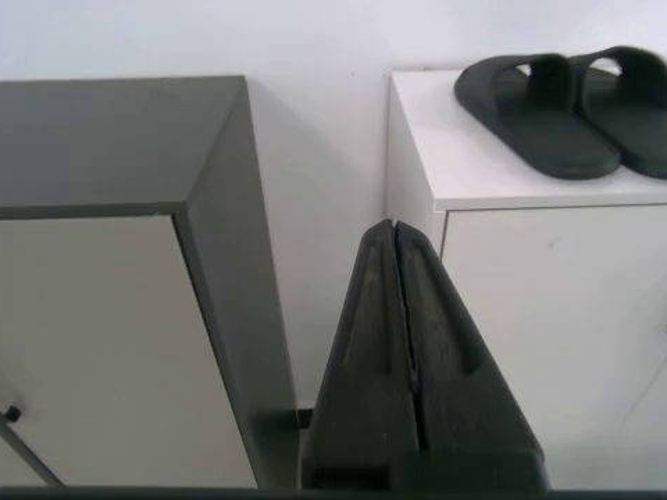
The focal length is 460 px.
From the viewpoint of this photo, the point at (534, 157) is 38.9 centimeters away.
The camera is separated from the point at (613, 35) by 57.9 centimeters.
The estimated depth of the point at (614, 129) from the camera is 41.2 centimeters.
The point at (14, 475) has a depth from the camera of 58.6 centimeters.
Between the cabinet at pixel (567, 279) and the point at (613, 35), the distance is 38.5 centimeters.
